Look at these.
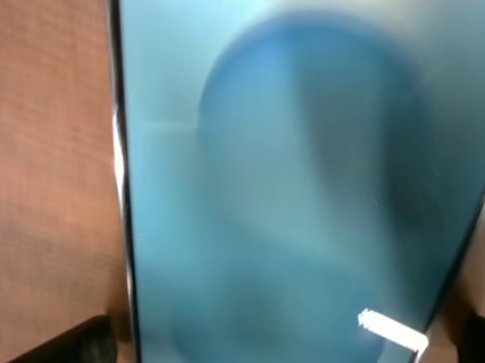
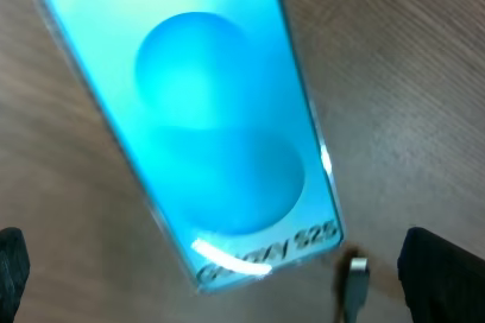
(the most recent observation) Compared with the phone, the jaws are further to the right in the image.
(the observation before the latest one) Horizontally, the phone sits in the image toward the right.
